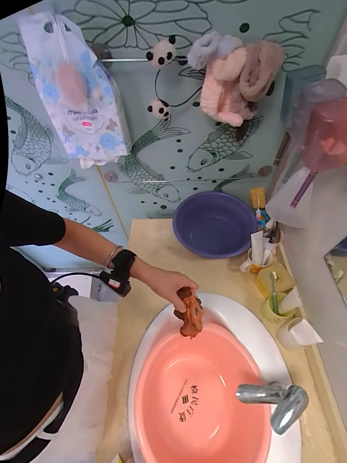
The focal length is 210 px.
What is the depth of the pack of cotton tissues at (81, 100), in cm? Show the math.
Edge pixels: (40, 12), (113, 162)
True size ≈ 48.4 cm
Apparent size = √((113 - 40)² + (162 - 12)²) = 167 px
Depth = focal length × true size / apparent size = 210 × 48.4 / 167 = 60.9 cm
